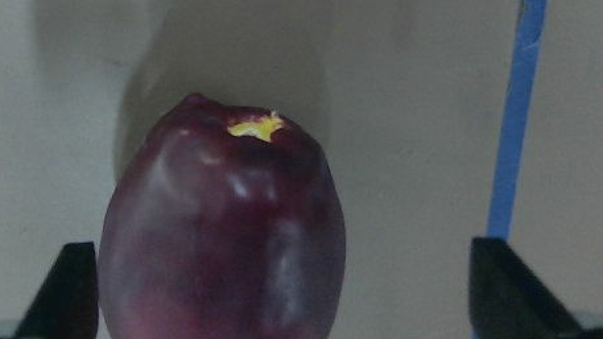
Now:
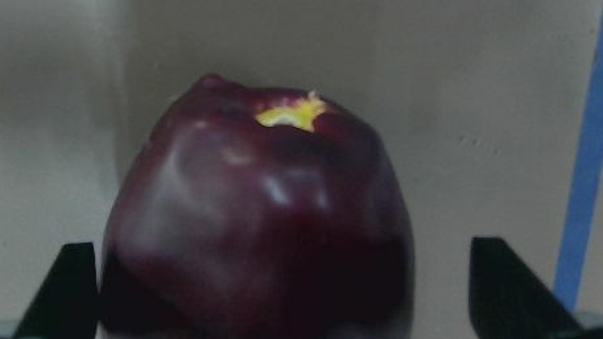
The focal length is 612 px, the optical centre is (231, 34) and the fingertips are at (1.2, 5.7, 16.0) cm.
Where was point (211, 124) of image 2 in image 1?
[192, 132]
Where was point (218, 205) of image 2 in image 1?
[194, 193]
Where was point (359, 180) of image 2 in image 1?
[303, 181]
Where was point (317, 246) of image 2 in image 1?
[268, 229]
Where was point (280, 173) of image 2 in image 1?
[242, 172]
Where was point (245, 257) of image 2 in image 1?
[212, 237]
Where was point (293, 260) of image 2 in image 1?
[249, 241]
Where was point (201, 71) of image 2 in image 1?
[186, 90]
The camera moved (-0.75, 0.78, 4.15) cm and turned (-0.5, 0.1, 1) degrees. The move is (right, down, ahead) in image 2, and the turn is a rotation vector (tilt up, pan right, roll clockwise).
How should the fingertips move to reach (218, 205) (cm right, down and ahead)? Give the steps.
Match in image 1: (194, 193)
Lens distortion: small
Without the rotation = (194, 193) rotated by (0.5, -0.1, -1) degrees = (196, 188)
Disparity in x = 196 − 218 = -22 px
Pixels from centre = 196 − 231 = -35 px
Depth = (focal length × move right − pixels from centre × move ahead) / disparity = (612 × (-0.75) − (-35) × 4.15) / (-22) = (-459 − (-145.25)) / (-22) = -313.75 / (-22) = 14.3 cm
Right of the camera = (x − centre x) × depth / focal length = (218 − 231) × 14.3 / 612 = -0.3 cm
Down from the camera = (y − centre y) × depth / focal length = (205 − 34) × 14.3 / 612 = 4.0 cm
From the fingertips = (right, down, depth) − fingertips = (-0.3, 4.0, 14.3) − (1.2, 5.7, 16.0) = (-1.5, -1.7, -1.7) cm
Would the fingertips close on that exact spot? no
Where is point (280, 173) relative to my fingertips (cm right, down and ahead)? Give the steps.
Match in image 1: (242, 172)
Lens distortion: small
Without the rotation = (242, 172) rotated by (0.5, -0.1, -1) degrees = (243, 166)
Disparity in x = 243 − 280 = -37 px
Pixels from centre = 243 − 231 = 12 px
Depth = (focal length × move right − pixels from centre × move ahead) / disparity = (612 × (-0.75) − 12 × 4.15) / (-37) = (-459 − 49.8) / (-37) = -508.8 / (-37) = 13.8 cm
Right of the camera = (x − centre x) × depth / focal length = (280 − 231) × 13.8 / 612 = 1.1 cm
Down from the camera = (y − centre y) × depth / focal length = (173 − 34) × 13.8 / 612 = 3.1 cm
From the fingertips = (right, down, depth) − fingertips = (1.1, 3.1, 13.8) − (1.2, 5.7, 16.0) = (-0.1, -2.6, -2.2) cm
Would the fingertips close on that exact spot? no
